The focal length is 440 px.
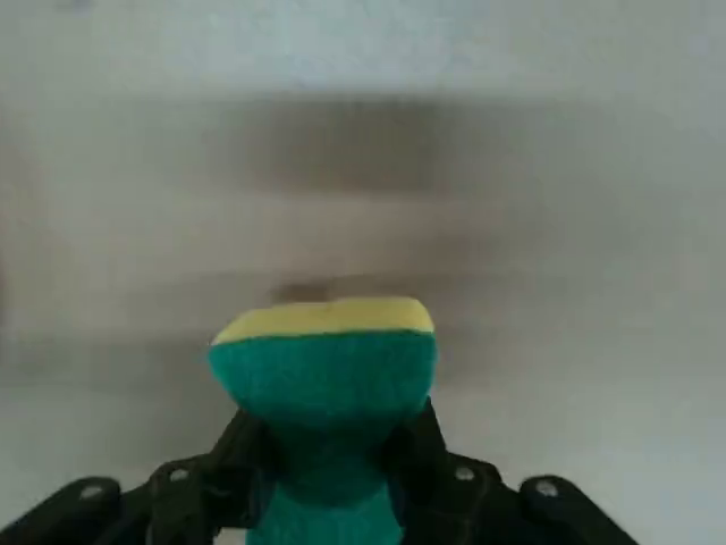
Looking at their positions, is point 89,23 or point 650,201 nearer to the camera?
point 89,23

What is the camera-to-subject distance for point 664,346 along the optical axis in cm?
18.7

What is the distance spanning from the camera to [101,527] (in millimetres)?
87

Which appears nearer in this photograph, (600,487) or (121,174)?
(121,174)

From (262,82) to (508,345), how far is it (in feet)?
0.458

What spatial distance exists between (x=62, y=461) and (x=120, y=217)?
0.130 metres

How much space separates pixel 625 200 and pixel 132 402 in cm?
22.1

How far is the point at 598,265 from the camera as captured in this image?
172mm

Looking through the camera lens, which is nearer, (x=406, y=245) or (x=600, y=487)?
(x=406, y=245)

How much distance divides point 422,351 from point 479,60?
0.097 meters

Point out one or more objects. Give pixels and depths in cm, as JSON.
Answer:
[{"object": "sponge", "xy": [323, 368], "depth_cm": 12.4}]

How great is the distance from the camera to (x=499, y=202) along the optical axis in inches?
6.39

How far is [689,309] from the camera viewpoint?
180 millimetres

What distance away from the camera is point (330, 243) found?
16.8cm

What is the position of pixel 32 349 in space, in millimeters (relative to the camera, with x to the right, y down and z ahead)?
(-142, 30, 184)

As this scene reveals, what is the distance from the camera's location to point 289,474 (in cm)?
12.9

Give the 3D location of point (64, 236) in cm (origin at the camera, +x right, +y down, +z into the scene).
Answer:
(-11.5, -1.5, 16.6)

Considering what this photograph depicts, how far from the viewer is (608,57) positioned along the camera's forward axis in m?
0.144
